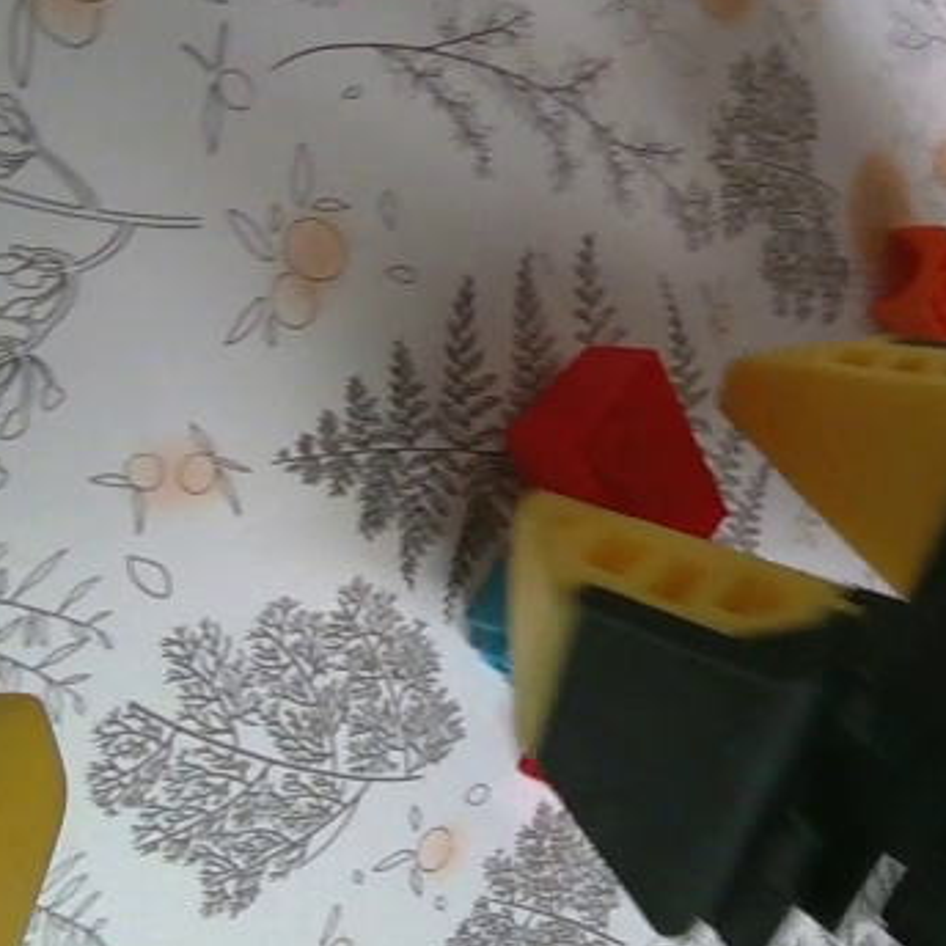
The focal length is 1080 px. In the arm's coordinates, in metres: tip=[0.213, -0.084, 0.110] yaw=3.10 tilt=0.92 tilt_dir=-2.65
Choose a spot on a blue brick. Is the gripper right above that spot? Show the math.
Blue brick: at (488, 625)
Going straight down, the gripper lands at: (87, 565)
Gap right in the image ≈ 0.076 m
Gap up in the image ≈ -0.026 m
Image right, in the arm's axes = (cos(yaw), sin(yaw)) = (cos(3.10), sin(3.10)) = (-0.999, 0.042)
Image up, in the arm's axes = (-sin(yaw), cos(yaw)) = (-0.042, -0.999)
Move = gap right × image right + gap up × image up = 0.076 × (-0.999, 0.042) + (-0.026) × (-0.042, -0.999) = (-0.075, 0.029) m
New position = tip + move = (0.213, -0.084) + (-0.075, 0.029) = (0.138, -0.055) m
Distance to move = √((-0.075)² + 0.029²) = 0.080 m
Lined up (within 0.02 m)? 0.080 ≥ 0.02, so no
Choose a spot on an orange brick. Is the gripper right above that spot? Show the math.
Orange brick: at (925, 281)
Going straight down, the gripper lands at: (87, 565)
Gap right in the image ≈ 0.251 m
Gap up in the image ≈ 0.043 m
Image right, in the arm's axes = (cos(yaw), sin(yaw)) = (cos(3.10), sin(3.10)) = (-0.999, 0.042)
Image up, in the arm's axes = (-sin(yaw), cos(yaw)) = (-0.042, -0.999)
Move = gap right × image right + gap up × image up = 0.251 × (-0.999, 0.042) + 0.043 × (-0.042, -0.999) = (-0.253, -0.032) m
New position = tip + move = (0.213, -0.084) + (-0.253, -0.032) = (-0.040, -0.116) m
Distance to move = √((-0.253)² + (-0.032)²) = 0.255 m
Lined up (within 0.02 m)? 0.255 ≥ 0.02, so no
